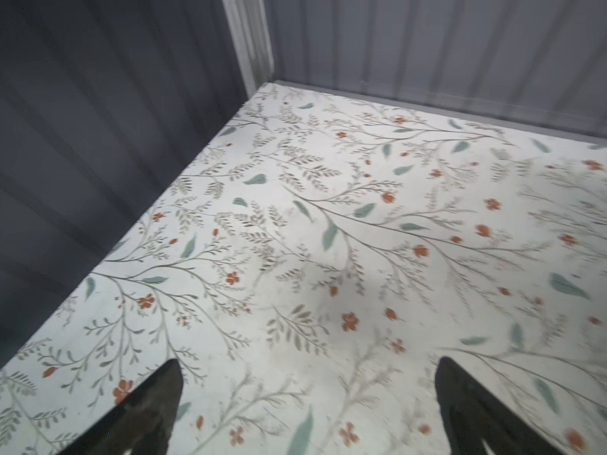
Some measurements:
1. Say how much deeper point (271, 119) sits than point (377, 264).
0.152 metres
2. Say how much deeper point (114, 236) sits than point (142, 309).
0.088 metres
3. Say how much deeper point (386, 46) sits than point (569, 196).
0.108 metres
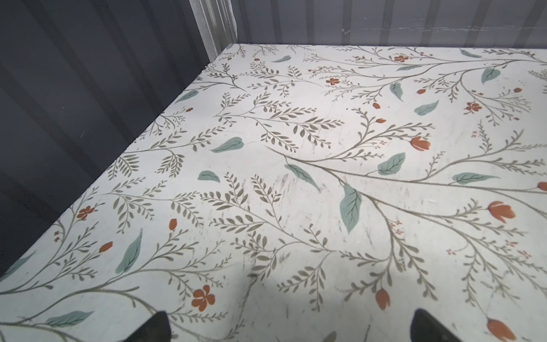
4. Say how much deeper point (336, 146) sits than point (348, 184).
0.030 metres
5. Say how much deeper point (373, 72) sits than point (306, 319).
0.155 metres
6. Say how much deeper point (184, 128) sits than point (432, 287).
0.143 metres
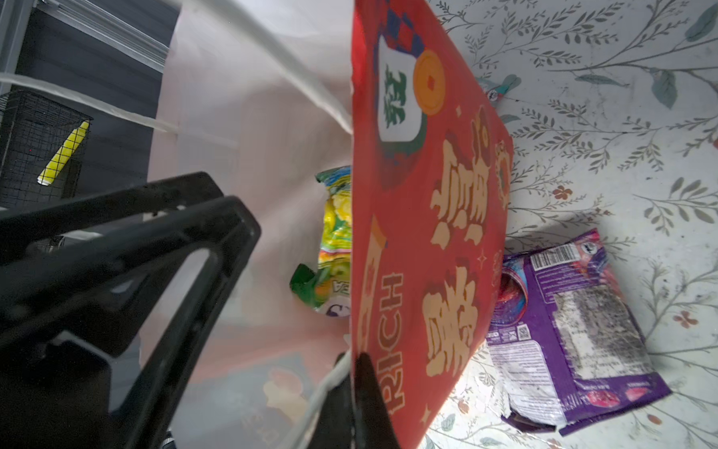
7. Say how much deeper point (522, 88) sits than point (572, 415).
0.094 metres
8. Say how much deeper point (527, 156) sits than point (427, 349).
0.182 metres
